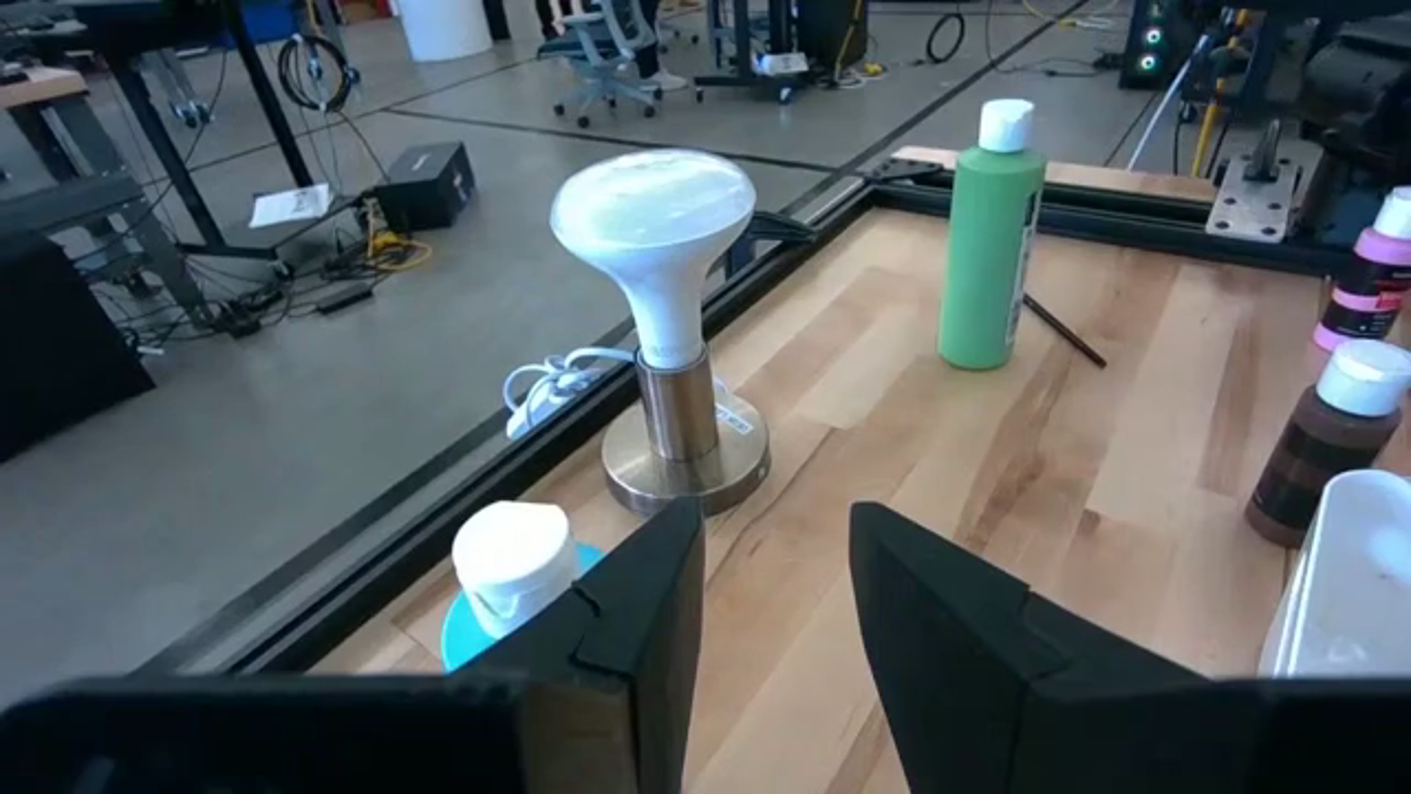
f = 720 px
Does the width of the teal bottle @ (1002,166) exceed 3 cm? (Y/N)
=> Y
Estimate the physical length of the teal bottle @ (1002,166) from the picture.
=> 0.163 m
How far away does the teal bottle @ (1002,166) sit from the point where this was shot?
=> 0.395 m
